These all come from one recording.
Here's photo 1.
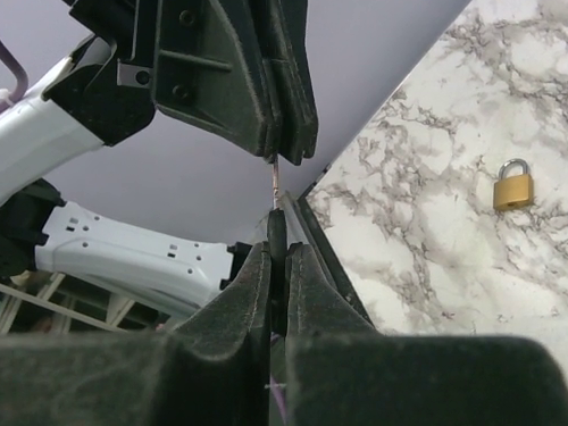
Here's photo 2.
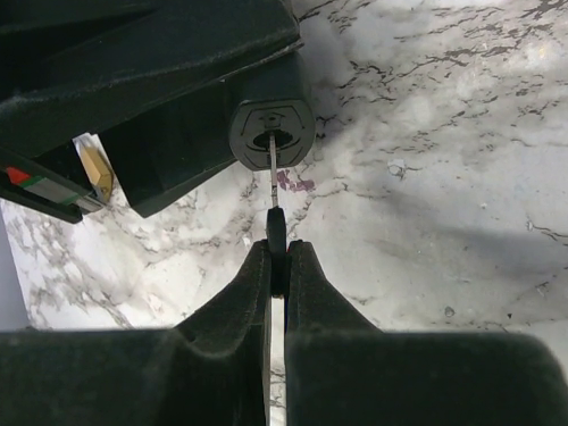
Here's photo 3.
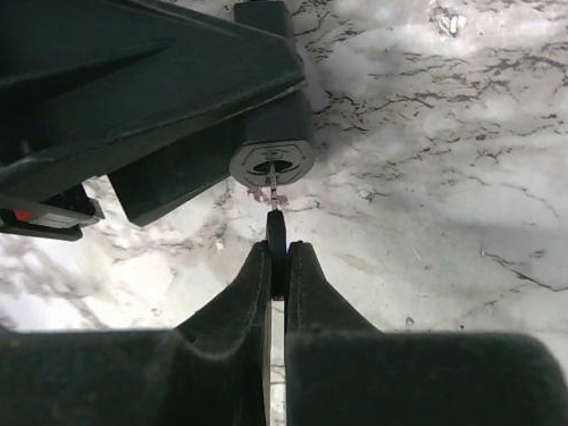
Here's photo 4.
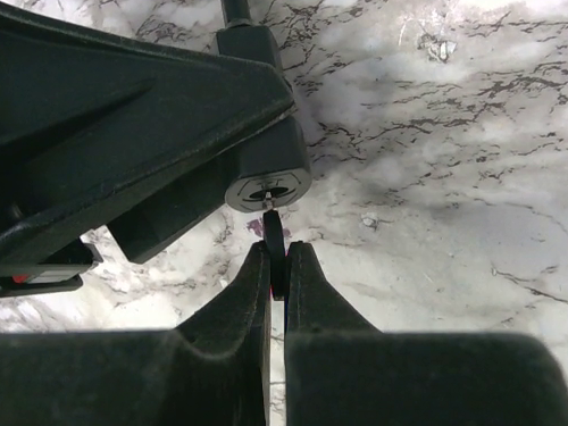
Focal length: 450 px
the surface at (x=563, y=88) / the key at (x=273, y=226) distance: 10 centimeters
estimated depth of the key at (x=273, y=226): 14 centimeters
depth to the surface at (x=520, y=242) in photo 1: 41 centimeters
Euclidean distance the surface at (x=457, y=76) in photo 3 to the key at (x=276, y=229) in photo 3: 8 centimeters
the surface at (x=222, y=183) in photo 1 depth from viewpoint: 79 centimeters
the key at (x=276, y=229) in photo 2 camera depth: 14 centimeters
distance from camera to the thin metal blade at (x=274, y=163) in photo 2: 15 centimeters
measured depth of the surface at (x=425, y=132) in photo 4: 15 centimeters
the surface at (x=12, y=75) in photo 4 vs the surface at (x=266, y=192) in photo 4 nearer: The surface at (x=12, y=75) in photo 4
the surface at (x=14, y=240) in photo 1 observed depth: 43 centimeters
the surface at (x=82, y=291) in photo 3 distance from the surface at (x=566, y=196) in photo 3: 36 centimeters
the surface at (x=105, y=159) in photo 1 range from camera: 72 centimeters
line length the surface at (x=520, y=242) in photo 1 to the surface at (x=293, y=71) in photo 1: 35 centimeters
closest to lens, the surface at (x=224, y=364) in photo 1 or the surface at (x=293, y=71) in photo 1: The surface at (x=224, y=364) in photo 1
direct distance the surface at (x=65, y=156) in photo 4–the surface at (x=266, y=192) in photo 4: 6 centimeters
